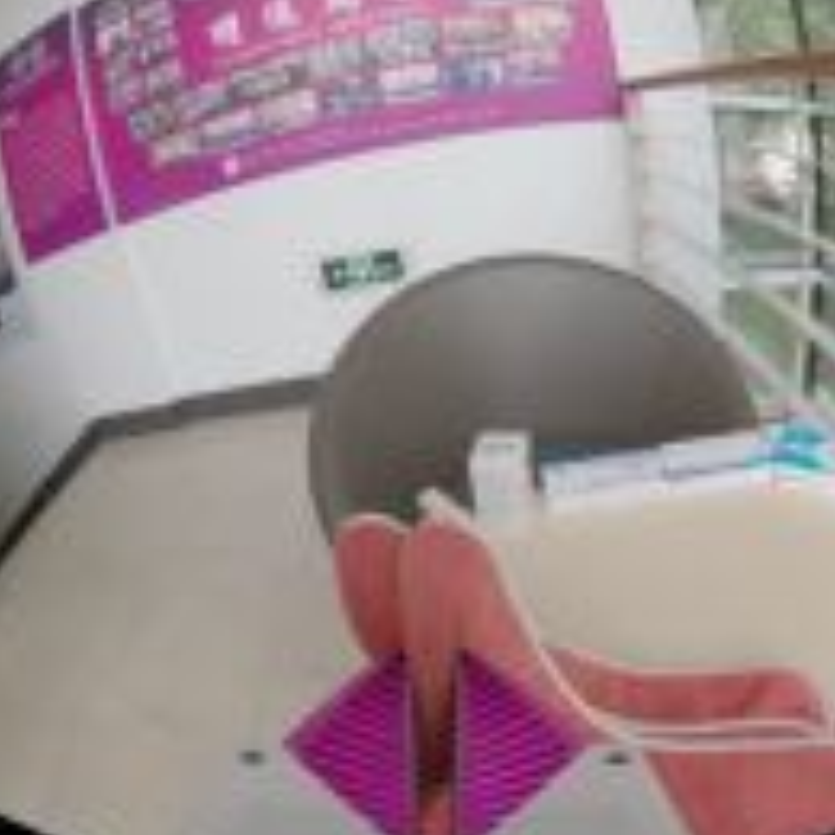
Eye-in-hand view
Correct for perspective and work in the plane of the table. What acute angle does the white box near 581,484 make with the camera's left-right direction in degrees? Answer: Roughly 5 degrees.
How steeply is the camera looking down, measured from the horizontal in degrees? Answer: Roughly 28 degrees.
